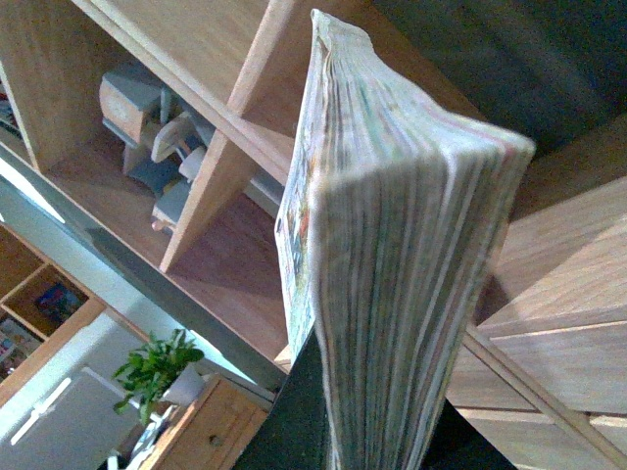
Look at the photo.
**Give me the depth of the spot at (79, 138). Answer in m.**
Estimated at 0.883 m.

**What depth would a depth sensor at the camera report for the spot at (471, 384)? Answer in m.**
Its depth is about 0.507 m.

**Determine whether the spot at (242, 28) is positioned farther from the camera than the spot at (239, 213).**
no

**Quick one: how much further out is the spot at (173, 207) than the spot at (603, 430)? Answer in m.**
It's 0.424 m farther away.

